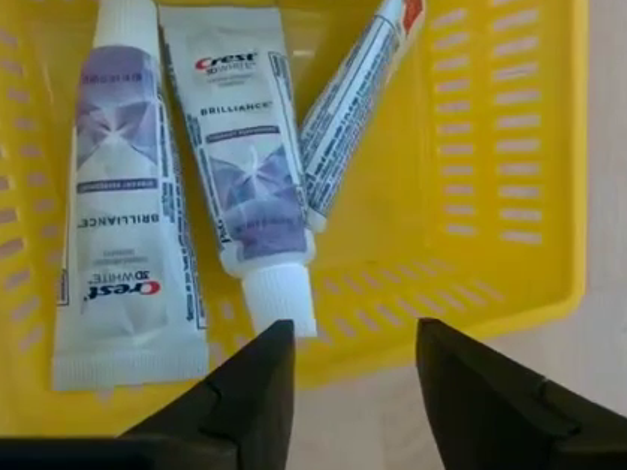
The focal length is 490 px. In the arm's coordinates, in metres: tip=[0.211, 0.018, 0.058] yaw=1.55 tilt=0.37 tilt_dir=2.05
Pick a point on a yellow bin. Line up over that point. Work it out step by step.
Yellow bin: pixel (452, 240)
Where the gripper would land: (329, 319)
Gap right in the picture: about 0.060 m
Gap up in the picture: about 0.012 m
Picture right, in the arm's axes = (cos(yaw), sin(yaw)) = (cos(1.55), sin(1.55)) = (0.021, 1.000)
Picture up, in the arm's axes = (-sin(yaw), cos(yaw)) = (-1.000, 0.021)
Move = gap right * picture right + gap up * picture up = 0.060 * (0.021, 1.000) + 0.012 * (-1.000, 0.021) = (-0.011, 0.060) m
New position = tip + move = (0.211, 0.018) + (-0.011, 0.060) = (0.200, 0.078) m
Length of the move = sqrt((-0.011)^2 + 0.060^2) = 0.061 m
Lined up before the move (within 0.02 m)? 0.061 >= 0.02, so no
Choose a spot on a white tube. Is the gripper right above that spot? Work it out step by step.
White tube: pixel (130, 315)
Where the gripper would land: (329, 319)
Gap right in the picture: about -0.047 m
Gap up in the picture: about 0.003 m
Picture right, in the arm's axes = (cos(yaw), sin(yaw)) = (cos(1.55), sin(1.55)) = (0.021, 1.000)
Picture up, in the arm's axes = (-sin(yaw), cos(yaw)) = (-1.000, 0.021)
Move = gap right * picture right + gap up * picture up = -0.047 * (0.021, 1.000) + 0.003 * (-1.000, 0.021) = (-0.004, -0.047) m
New position = tip + move = (0.211, 0.018) + (-0.004, -0.047) = (0.207, -0.029) m
Length of the move = sqrt((-0.004)^2 + (-0.047)^2) = 0.047 m
Lined up (within 0.02 m)? 0.047 >= 0.02, so no
